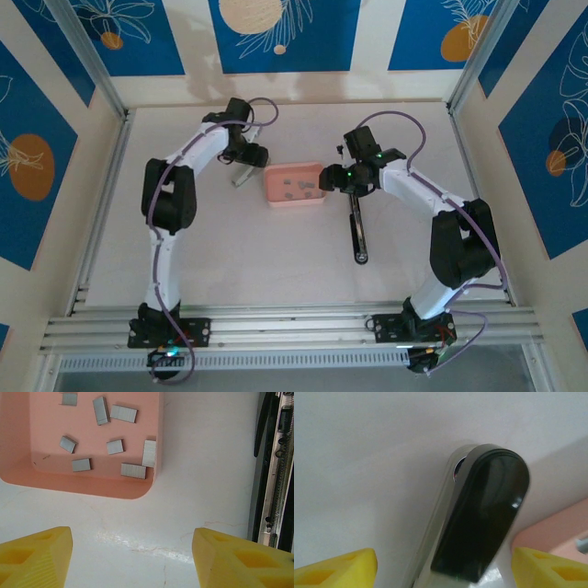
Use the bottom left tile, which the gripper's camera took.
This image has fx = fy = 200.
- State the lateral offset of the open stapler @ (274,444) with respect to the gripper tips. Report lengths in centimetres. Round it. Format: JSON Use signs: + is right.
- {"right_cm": 9}
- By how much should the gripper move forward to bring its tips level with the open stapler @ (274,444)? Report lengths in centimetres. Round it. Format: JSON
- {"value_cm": 5}
